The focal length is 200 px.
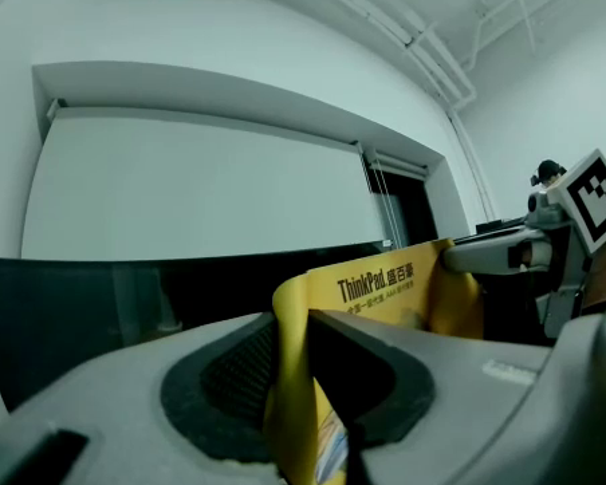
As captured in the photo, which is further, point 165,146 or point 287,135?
point 287,135

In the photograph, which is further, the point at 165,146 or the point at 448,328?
the point at 165,146

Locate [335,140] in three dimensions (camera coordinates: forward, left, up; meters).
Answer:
(0.891, -0.164, 0.486)

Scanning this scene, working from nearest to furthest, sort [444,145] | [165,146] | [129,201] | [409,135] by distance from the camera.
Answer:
[129,201] → [165,146] → [409,135] → [444,145]

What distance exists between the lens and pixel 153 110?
46.7 cm

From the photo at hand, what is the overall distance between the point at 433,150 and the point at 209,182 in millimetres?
1411

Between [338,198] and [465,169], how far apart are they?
5.886ft

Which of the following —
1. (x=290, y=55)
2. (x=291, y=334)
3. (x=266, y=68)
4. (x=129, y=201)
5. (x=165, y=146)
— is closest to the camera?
(x=291, y=334)

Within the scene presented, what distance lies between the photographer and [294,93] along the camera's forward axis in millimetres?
592

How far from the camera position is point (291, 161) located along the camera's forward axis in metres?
0.718

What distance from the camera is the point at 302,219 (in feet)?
2.297

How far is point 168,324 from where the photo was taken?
18.0cm

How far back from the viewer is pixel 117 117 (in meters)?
0.403

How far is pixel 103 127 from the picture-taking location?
38.0 centimetres

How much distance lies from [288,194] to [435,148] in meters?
1.225

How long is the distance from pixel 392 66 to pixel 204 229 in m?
2.045

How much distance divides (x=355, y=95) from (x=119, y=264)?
1.064 m

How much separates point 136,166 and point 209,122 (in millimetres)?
287

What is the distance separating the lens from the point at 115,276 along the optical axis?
0.156 meters

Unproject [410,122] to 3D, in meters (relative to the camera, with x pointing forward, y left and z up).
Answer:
(1.094, -0.710, 0.746)

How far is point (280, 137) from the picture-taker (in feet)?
2.342

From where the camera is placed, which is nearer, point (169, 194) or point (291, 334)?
point (291, 334)

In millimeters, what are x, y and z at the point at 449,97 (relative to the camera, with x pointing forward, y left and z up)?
(1788, -1814, 1665)
